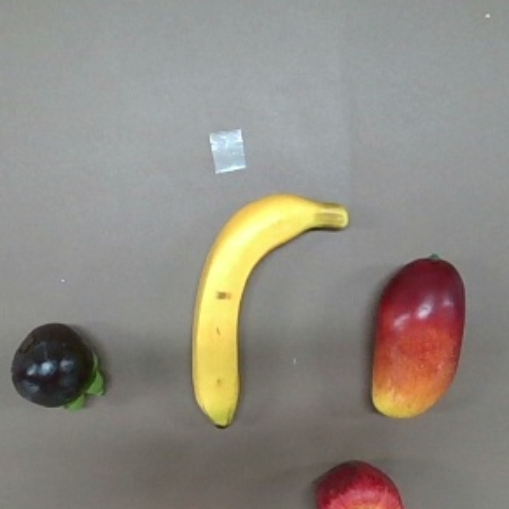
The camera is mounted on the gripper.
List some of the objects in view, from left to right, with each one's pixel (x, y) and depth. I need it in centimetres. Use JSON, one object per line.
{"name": "silver tape piece", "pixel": [226, 147], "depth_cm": 51.5}
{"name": "yellow banana", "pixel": [264, 224], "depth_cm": 49.4}
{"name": "red apple", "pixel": [420, 315], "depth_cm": 47.9}

